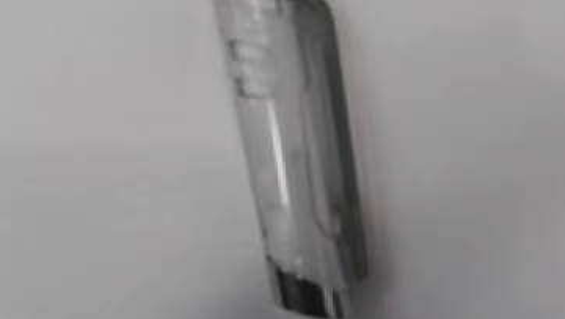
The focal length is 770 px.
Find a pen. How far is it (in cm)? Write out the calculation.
Pixel: (277, 21)
Opposite edges: (254, 201), (356, 182)
Span in pixels = √((356 − 254)² + (201 − 182)²) = 104 px
Actual span ≈ 1.4 cm
Distance = focal length × actual span / span in pixels = 770 × 1.4 / 104 = 10.4 cm
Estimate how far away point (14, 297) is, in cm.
12.5
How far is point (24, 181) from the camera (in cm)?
12.1
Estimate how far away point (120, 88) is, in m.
0.117
